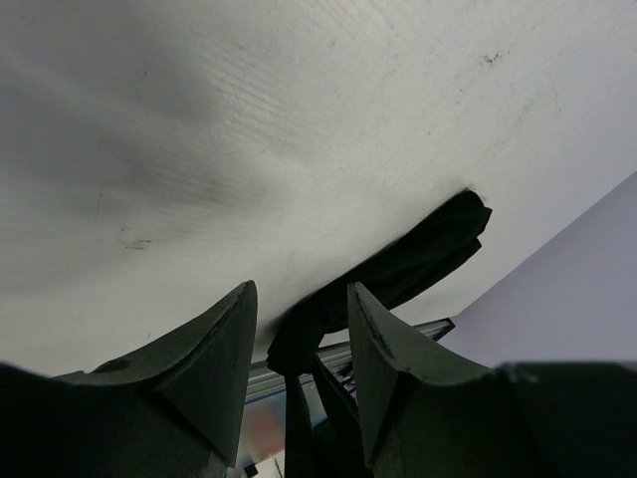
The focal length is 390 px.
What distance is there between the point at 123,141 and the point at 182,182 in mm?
29

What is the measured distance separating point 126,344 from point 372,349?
0.580 feet

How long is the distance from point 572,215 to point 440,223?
1.713 feet

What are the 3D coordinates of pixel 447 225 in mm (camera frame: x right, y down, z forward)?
(106, -15, 316)

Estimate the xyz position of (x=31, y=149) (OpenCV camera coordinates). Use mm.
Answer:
(-79, -26, 108)

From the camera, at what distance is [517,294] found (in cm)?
85.9

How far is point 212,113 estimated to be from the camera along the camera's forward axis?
0.426 ft

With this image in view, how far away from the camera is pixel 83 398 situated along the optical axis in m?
0.044

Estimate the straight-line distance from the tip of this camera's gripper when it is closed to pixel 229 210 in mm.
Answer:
52

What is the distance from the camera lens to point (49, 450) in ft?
0.131

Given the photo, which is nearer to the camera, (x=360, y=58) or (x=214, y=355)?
(x=214, y=355)

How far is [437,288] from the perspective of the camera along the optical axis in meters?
0.535

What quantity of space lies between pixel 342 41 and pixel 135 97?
0.072m

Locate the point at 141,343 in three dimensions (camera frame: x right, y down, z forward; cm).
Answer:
(-9.9, 5.7, 22.2)

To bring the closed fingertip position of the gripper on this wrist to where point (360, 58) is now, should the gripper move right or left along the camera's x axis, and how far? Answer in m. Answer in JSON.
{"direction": "right", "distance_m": 0.022}

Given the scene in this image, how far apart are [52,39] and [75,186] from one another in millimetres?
47

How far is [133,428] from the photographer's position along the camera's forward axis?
2.10 inches

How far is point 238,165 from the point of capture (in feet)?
0.510

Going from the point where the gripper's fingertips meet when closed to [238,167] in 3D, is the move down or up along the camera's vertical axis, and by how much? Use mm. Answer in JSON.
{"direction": "up", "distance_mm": 47}

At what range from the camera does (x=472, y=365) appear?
71mm

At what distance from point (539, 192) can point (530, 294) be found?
0.483 metres

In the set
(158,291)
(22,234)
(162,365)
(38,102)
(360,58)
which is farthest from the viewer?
(158,291)

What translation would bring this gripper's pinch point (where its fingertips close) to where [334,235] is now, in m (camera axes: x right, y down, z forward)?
(0.017, -0.022, 0.099)

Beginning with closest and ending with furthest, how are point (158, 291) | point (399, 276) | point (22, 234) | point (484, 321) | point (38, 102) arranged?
point (38, 102)
point (22, 234)
point (158, 291)
point (399, 276)
point (484, 321)

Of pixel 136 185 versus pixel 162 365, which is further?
pixel 136 185

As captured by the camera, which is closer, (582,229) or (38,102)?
(38,102)

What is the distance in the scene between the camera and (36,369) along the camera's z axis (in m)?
0.187
